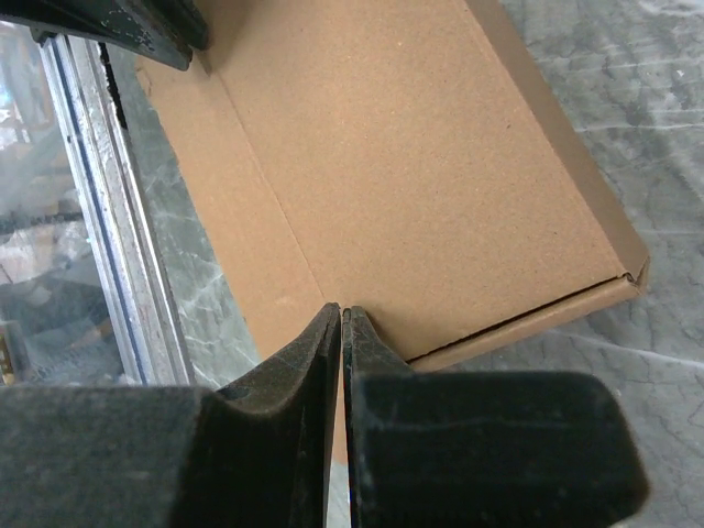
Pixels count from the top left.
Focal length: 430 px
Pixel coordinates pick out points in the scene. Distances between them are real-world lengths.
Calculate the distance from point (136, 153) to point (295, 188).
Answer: around 214mm
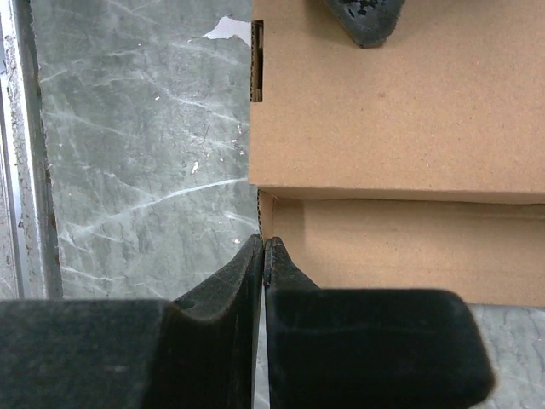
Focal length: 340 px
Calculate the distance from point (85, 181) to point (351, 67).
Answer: around 159mm
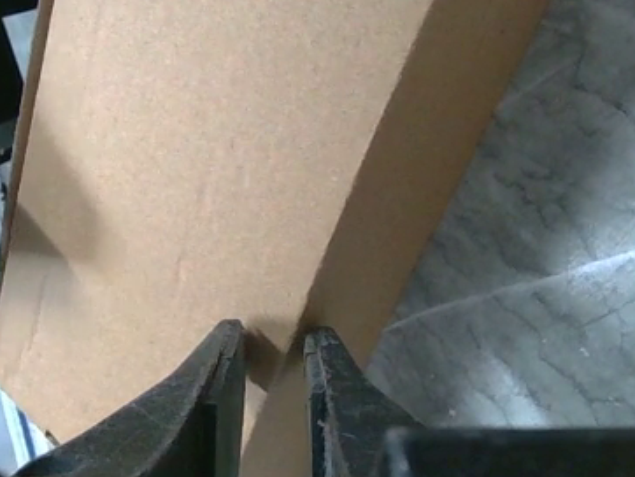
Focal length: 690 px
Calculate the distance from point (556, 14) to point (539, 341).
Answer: around 70mm
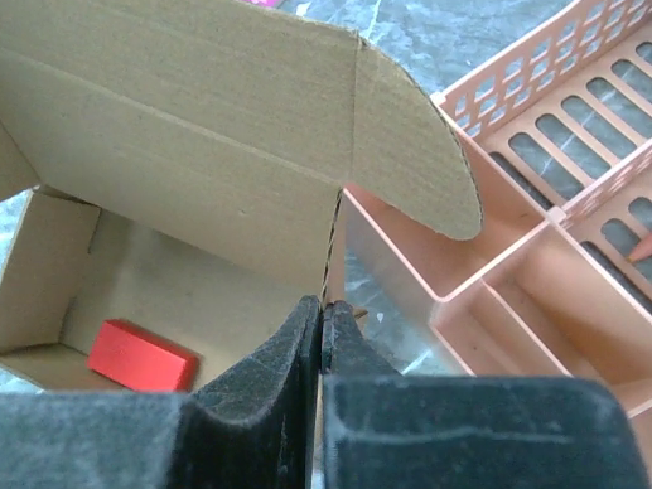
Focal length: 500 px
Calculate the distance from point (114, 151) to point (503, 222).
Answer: around 181mm
